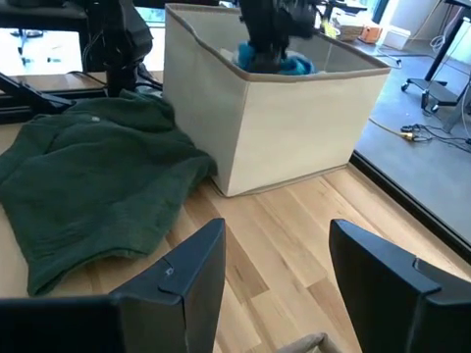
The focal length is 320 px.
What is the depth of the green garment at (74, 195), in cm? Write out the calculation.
Real size ~ 29.0 cm
Endpoints: (14, 231), (182, 133)
Size in the image = sqrt((182 - 14)**2 + (231 - 133)**2) = 194 px
Depth = focal length * real size / size in the image = 320 * 29.0 / 194 = 47.8 cm
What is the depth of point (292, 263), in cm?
43.7
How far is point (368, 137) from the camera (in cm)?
269.7
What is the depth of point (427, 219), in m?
0.553
